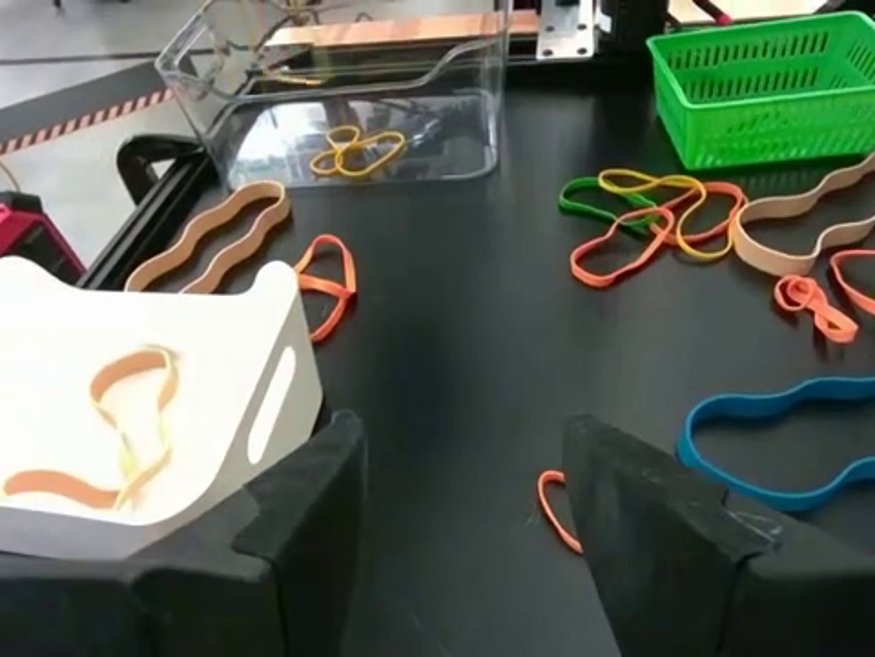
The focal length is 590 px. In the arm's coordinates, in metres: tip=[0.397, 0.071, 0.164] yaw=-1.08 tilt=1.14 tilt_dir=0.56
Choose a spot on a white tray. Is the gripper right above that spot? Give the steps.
White tray: at (99, 429)
Where the gripper would land: below the picture
Error right in the picture: about -0.210 m
Error up in the picture: about 0.131 m
Picture right, in the arm's axes = (cos(yaw), sin(yaw)) = (cos(-1.08), sin(-1.08)) = (0.471, -0.882)
Picture up, in the arm's axes = (-sin(yaw), cos(yaw)) = (0.882, 0.471)
Move = error right * picture right + error up * picture up = -0.210 * (0.471, -0.882) + 0.131 * (0.882, 0.471) = (0.017, 0.247) m
Target = tip + move = (0.397, 0.071) + (0.017, 0.247) = (0.414, 0.318) m
Distance to move = sqrt(0.017^2 + 0.247^2) = 0.248 m
Lined up (within 0.02 m)? 0.248 >= 0.02, so no
